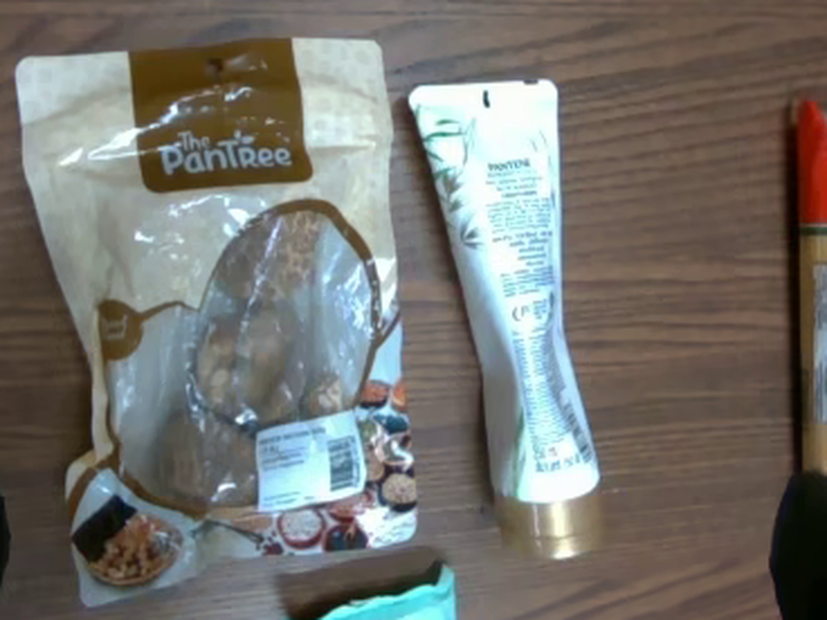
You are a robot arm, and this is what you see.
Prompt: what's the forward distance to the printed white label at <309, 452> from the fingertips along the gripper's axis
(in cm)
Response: 17 centimetres

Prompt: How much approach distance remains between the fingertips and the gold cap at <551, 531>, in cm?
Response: 16 centimetres

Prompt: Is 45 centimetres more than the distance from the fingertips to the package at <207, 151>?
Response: yep

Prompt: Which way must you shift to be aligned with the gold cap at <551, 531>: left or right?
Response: right

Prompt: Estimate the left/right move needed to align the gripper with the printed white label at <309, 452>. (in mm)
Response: left by 30 millimetres

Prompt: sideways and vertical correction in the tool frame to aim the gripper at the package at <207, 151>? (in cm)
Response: left by 7 centimetres and down by 2 centimetres

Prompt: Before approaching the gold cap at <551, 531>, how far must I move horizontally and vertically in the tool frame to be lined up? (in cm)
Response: right by 7 centimetres and down by 17 centimetres

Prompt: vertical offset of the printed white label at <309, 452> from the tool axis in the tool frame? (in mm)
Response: down by 142 millimetres

